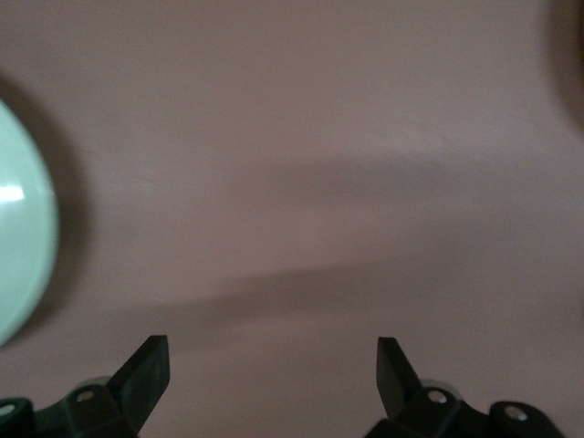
How would the gripper need to translate, in its own coordinates, for its tips to touch the green plate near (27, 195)?
157 millimetres to the left; 74 millimetres up; 61 millimetres forward

